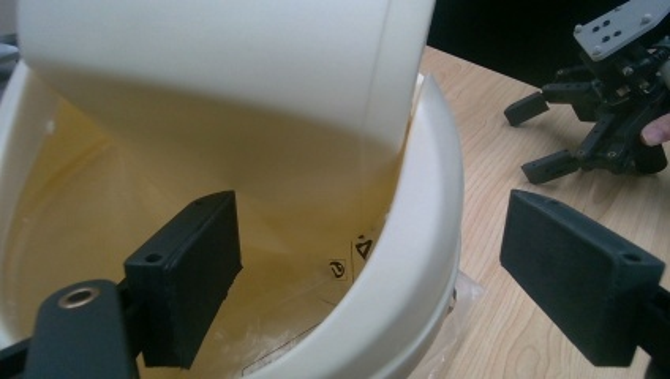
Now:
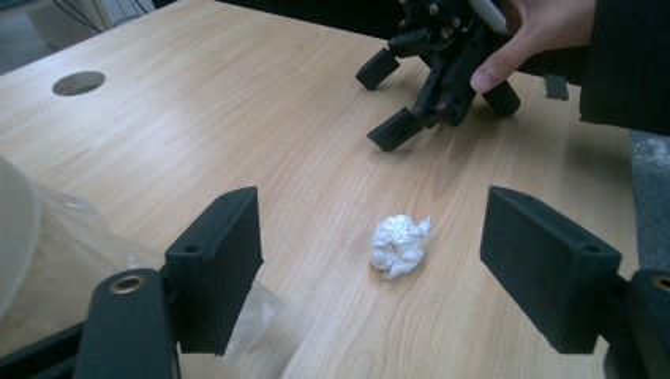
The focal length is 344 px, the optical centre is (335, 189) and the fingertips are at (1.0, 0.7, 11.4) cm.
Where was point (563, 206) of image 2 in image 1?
out of view
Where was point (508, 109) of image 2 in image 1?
[653, 168]
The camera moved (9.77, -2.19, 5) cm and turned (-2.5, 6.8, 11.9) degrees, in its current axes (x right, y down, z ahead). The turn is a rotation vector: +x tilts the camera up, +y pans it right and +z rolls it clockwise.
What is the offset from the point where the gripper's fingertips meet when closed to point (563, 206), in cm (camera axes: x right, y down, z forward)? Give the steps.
In image 1: out of view, so can't triangulate
Depth ≈ 25.2 cm
Right of the camera ≈ 16.9 cm
Down from the camera ≈ 1.2 cm
Offset = (right, down, depth) - fingertips = (16.9, 1.2, 25.2) - (1.0, 0.7, 11.4) = (15.9, 0.5, 13.8) cm
Between the fingers? no
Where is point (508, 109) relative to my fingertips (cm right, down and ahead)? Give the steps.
In image 1: (653, 168)
Lens distortion: small
Without the rotation = (653, 168) rotated by (2.5, -6.8, -11.9) degrees = (575, 100)
Disparity in x = 575 - 508 = 67 px
Pixels from centre = 575 - 335 = 240 px
Depth = (focal length × move right - pixels from centre × move ahead) / disparity = (344 × 9.77 - 240 × 5) / 67 = (3360.88 - 1200) / 67 = 2160.88 / 67 = 32.3 cm
Right of the camera ≈ 16.4 cm
Down from the camera ≈ -7.6 cm
Offset = (right, down, depth) - fingertips = (16.4, -7.6, 32.3) - (1.0, 0.7, 11.4) = (15.4, -8.3, 20.9) cm
Between the fingers? no
